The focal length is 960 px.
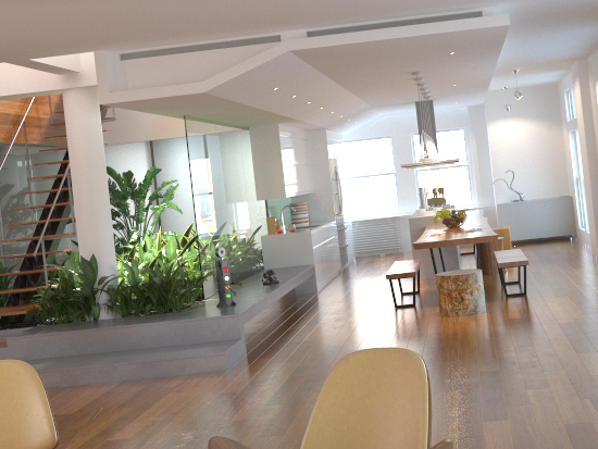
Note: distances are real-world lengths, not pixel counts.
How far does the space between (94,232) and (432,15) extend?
3859 mm

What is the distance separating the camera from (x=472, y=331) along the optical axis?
837 cm

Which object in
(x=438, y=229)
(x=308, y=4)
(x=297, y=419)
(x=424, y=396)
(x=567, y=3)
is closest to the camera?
(x=424, y=396)

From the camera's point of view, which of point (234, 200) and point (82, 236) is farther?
point (234, 200)

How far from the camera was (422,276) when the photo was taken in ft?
42.0

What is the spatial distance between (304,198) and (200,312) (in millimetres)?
6497

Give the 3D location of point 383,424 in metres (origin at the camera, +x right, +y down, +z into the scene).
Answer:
(0.33, 0.77, 3.77)

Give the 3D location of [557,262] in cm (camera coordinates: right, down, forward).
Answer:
(351, 52, 1289)

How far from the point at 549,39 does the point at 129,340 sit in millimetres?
5341

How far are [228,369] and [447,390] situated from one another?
2344mm

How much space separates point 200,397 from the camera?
279 inches

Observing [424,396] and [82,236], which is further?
[82,236]

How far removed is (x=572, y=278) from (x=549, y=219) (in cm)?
543

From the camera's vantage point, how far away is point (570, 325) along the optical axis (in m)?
8.02

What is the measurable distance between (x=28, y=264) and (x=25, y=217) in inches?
55.1

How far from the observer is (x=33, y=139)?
11.9 metres

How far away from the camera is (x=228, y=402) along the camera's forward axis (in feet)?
22.2

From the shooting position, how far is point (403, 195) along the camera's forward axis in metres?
17.6

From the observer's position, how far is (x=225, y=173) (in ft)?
37.4

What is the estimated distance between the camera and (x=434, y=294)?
11.2 m

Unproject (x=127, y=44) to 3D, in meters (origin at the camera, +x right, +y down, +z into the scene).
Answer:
(-1.37, -1.46, 7.87)

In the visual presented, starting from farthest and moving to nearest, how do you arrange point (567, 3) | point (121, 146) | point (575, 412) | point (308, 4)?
point (121, 146)
point (567, 3)
point (308, 4)
point (575, 412)

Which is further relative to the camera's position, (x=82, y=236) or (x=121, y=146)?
(x=121, y=146)
